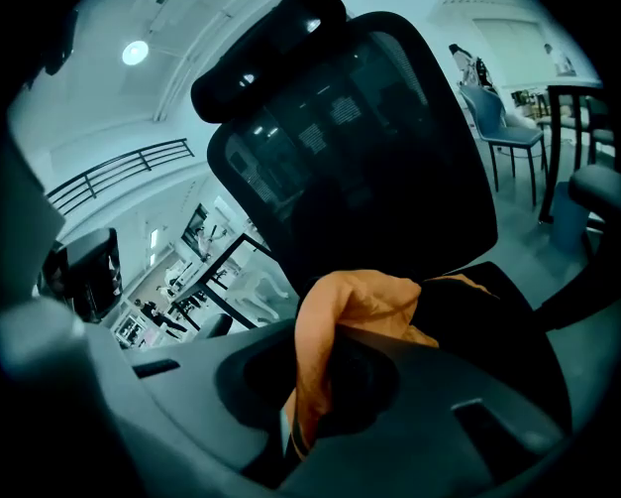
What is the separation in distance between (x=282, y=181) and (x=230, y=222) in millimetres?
4217

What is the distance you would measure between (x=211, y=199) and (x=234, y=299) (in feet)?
13.451

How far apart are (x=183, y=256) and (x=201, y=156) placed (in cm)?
558.0

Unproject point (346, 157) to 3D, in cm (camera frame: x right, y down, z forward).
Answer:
(6.0, -15.3, 22.2)

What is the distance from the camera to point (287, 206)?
29.0cm

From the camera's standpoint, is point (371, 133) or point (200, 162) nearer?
point (371, 133)

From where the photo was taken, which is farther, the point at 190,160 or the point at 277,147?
the point at 190,160

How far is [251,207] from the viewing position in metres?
0.319

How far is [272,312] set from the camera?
1.234m

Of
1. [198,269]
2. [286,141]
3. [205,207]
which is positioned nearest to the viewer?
[286,141]

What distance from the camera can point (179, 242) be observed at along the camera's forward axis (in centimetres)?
599.1

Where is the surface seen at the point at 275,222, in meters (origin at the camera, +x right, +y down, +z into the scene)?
(-0.075, -0.056, 0.314)

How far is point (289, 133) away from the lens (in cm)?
22.5

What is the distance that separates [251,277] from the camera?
1.182m

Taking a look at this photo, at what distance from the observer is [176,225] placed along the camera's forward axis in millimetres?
4660

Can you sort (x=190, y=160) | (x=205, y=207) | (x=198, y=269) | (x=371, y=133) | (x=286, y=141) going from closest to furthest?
(x=371, y=133) → (x=286, y=141) → (x=198, y=269) → (x=190, y=160) → (x=205, y=207)

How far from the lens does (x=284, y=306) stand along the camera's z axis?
138.3 centimetres

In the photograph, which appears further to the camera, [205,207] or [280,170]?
[205,207]

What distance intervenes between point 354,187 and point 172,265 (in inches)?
348.01

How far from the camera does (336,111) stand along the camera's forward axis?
0.189 m

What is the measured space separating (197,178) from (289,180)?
14.010 ft

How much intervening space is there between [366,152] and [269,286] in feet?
4.307

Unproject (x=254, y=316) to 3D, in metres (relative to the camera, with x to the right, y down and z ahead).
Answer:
(-0.584, 0.707, 1.427)
